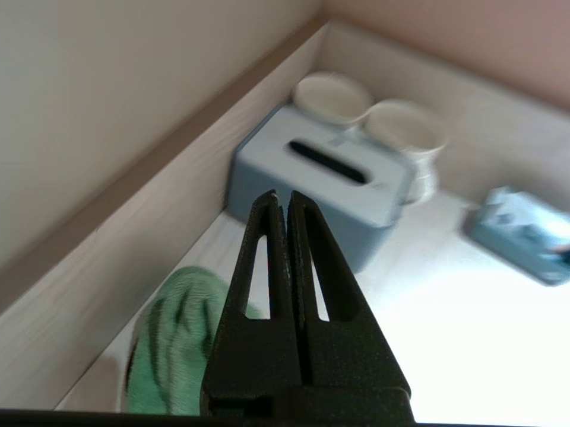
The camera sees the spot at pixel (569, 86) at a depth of 430 millimeters.
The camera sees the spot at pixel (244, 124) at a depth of 364 millimeters.
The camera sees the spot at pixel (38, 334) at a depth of 212 millimeters.
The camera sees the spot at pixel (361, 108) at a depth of 470 millimeters.
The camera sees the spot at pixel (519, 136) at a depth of 464 millimeters.
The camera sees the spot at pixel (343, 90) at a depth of 482 millimeters.
